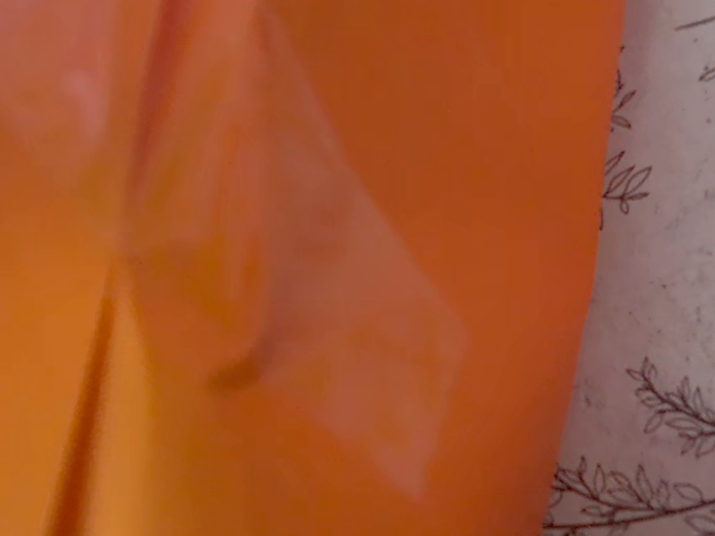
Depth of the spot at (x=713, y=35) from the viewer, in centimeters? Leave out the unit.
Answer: 11.3
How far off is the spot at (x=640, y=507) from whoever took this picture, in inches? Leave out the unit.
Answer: 4.0
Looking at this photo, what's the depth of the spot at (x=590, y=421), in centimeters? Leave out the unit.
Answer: 10.9
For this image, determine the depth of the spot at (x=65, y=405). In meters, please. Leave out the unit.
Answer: 0.058
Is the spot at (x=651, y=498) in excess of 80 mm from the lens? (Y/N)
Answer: Y
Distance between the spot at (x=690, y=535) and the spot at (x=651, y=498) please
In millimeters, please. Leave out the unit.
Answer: 8
